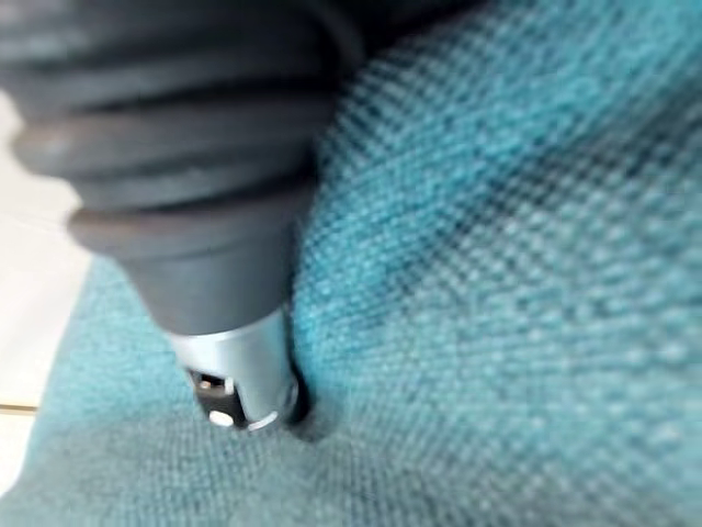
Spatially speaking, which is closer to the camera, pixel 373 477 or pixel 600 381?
pixel 600 381

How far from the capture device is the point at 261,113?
6.6cm

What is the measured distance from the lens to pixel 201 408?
0.09 meters

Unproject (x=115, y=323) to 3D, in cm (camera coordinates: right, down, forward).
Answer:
(-8.0, 1.7, 11.6)

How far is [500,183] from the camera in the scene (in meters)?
0.06

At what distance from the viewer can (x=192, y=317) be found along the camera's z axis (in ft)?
0.26

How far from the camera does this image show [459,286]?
64 millimetres

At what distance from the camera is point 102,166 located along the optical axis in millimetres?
62

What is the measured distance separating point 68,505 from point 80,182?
0.10m

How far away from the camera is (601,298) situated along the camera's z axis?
49 mm

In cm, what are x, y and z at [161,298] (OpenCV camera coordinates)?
(-4.2, 0.5, 7.7)

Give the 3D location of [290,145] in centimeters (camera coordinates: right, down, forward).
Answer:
(-1.2, -2.9, 7.2)

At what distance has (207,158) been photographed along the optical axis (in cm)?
6.5

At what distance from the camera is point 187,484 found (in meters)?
0.09

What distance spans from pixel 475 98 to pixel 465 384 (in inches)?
2.14

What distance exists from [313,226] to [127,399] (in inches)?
3.53

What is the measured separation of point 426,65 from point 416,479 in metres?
0.09

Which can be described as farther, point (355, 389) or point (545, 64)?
point (355, 389)

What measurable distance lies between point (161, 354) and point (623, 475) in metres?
0.12

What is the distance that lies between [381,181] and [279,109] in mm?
26

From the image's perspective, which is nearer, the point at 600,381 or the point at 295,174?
the point at 600,381
